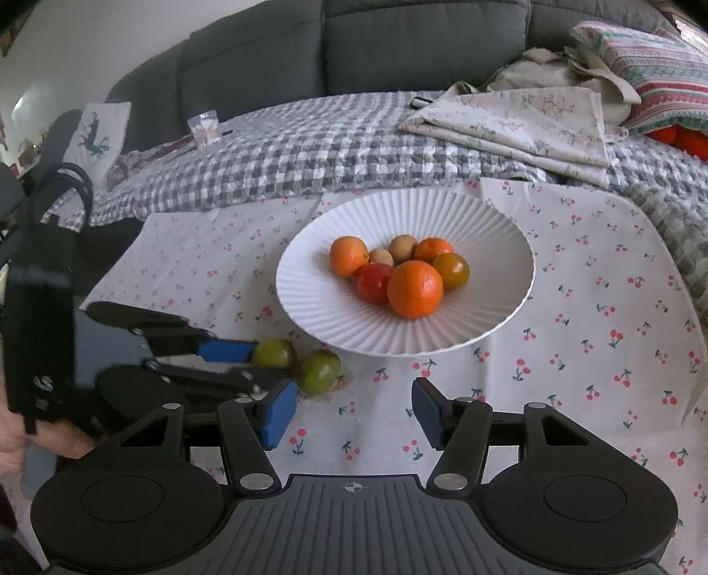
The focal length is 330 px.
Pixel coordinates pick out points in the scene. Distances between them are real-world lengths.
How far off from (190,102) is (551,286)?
1.251 metres

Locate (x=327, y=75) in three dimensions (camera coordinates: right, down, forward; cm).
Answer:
(-8.3, -68.0, 80.2)

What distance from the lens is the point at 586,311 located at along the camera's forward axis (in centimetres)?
22.4

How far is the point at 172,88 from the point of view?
915mm

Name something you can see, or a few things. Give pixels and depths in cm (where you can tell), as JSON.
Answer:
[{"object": "red tomato", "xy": [373, 283], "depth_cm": 26.0}, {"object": "striped pillow", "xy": [655, 71]}, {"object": "grey sofa", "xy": [354, 44], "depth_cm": 70.7}, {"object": "white ribbed plate", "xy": [398, 336], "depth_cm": 22.2}, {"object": "grey checked blanket", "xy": [310, 146], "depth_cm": 46.1}]

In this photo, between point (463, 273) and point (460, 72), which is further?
point (460, 72)

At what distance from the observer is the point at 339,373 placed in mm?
241

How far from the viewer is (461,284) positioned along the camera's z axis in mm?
255

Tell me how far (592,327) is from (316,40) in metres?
1.016

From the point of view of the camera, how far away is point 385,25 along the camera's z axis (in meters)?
0.649

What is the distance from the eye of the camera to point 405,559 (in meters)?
0.038

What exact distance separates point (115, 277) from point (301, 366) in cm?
41.6

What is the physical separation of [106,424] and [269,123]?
73.1 cm

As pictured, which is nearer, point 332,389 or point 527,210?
point 332,389

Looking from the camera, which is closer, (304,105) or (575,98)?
(575,98)

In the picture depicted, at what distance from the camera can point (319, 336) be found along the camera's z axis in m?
0.217

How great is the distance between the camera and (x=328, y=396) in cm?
23.0

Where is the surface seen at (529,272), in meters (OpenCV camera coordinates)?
(0.130, -0.025, 0.223)
